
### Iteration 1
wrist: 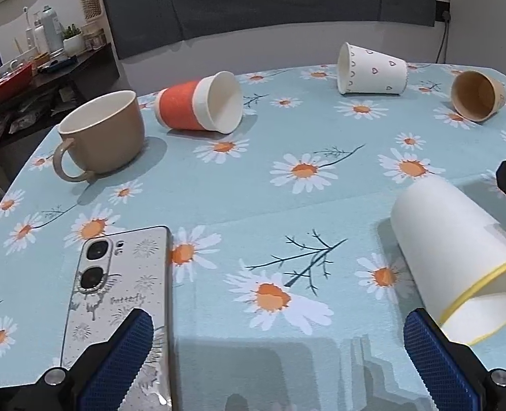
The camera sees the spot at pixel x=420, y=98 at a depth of 392 mm.
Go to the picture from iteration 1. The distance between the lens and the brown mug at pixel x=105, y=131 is 289 mm.

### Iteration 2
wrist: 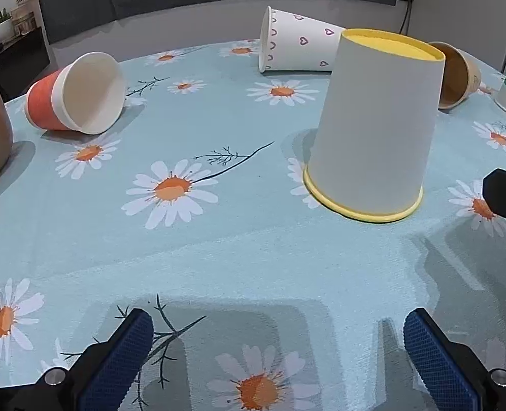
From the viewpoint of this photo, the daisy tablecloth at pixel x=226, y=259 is 152 mm away.
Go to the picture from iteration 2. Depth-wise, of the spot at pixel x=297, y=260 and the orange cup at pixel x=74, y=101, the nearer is the spot at pixel x=297, y=260.
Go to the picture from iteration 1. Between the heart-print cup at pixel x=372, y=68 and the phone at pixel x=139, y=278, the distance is 371 mm.
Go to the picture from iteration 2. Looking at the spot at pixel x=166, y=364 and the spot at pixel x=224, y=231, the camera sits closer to the spot at pixel x=166, y=364.
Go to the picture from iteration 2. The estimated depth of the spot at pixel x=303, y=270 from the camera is 145 mm.
